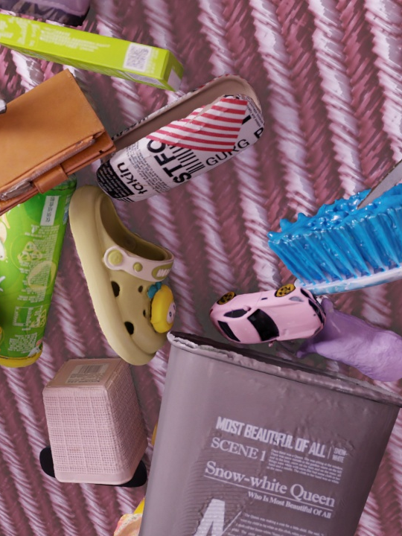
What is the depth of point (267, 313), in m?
0.639
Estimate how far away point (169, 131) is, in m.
0.596
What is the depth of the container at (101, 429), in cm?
75.2
